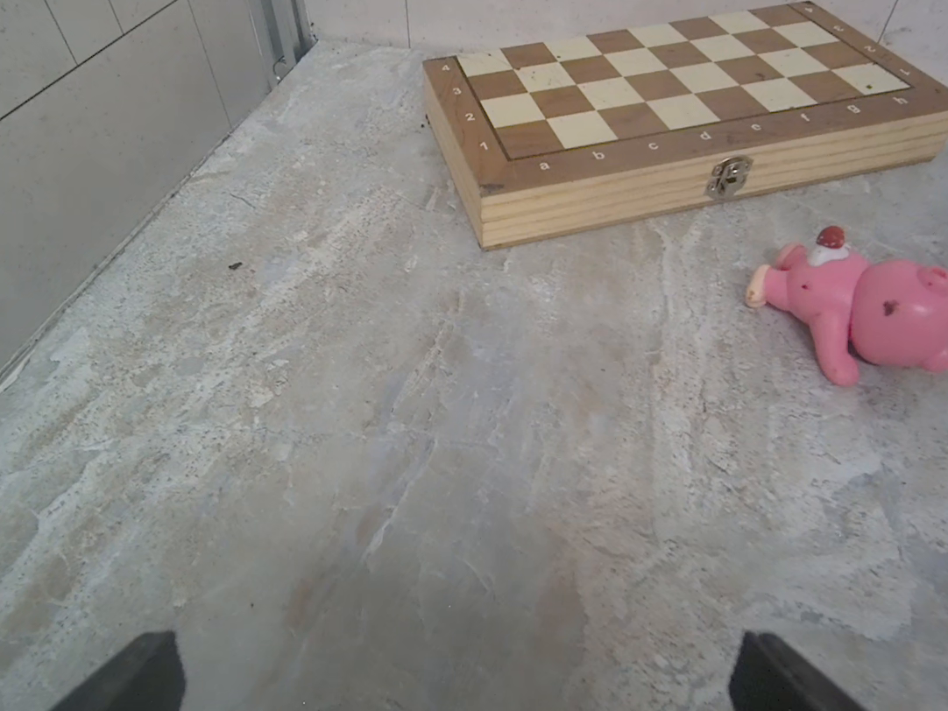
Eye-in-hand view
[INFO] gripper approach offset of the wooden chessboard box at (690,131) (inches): 8.4
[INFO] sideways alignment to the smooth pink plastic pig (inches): right by 5.7
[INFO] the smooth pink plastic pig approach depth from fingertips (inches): 4.8
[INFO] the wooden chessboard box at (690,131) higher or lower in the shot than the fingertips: higher
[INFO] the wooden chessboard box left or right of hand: right
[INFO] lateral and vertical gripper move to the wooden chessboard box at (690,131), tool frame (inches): right by 4.3 / up by 1.7
